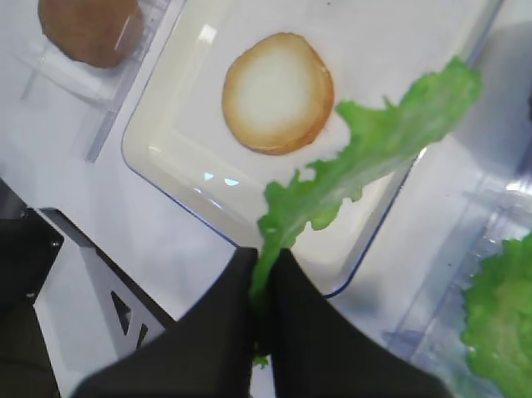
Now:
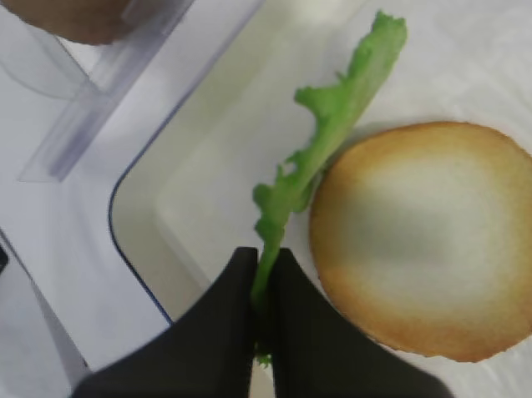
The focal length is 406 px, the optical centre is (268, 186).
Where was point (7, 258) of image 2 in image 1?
[62, 237]
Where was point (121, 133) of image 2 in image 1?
[124, 120]
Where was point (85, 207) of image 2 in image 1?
[107, 170]
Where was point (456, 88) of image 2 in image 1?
[276, 28]
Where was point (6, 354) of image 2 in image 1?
[60, 322]
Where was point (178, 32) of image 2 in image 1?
[148, 56]
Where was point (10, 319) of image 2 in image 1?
[63, 287]
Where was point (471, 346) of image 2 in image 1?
[299, 130]
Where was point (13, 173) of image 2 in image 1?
[62, 171]
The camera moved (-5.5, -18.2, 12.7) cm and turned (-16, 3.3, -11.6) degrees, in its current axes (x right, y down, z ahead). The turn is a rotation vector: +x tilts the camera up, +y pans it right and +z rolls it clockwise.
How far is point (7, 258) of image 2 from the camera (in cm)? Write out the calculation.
Match in image 1: (62, 237)
Lens distortion: small
With the camera's turn undone = (62, 237) rotated by (16, -3.3, 11.6) degrees = (33, 76)
Disparity in y = 76 - 258 = -182 px
Pixels from centre = 76 - 186 = -110 px
Depth = (focal length · move down - pixels from centre · move ahead) / disparity = (406 · (-18.2) - (-110) · 12.7) / (-182) = (-7389.2 - (-1397)) / (-182) = -5992.2 / (-182) = 32.9 cm
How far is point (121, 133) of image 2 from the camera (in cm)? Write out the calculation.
Match in image 1: (124, 120)
Lens distortion: small
With the camera's turn undone = (124, 120) rotated by (16, -3.3, 11.6) degrees = (111, -43)
Disparity in y = -43 - 133 = -176 px
Pixels from centre = -43 - 186 = -229 px
Depth = (focal length · move down - pixels from centre · move ahead) / disparity = (406 · (-18.2) - (-229) · 12.7) / (-176) = (-7389.2 - (-2908.3)) / (-176) = -4480.9 / (-176) = 25.5 cm
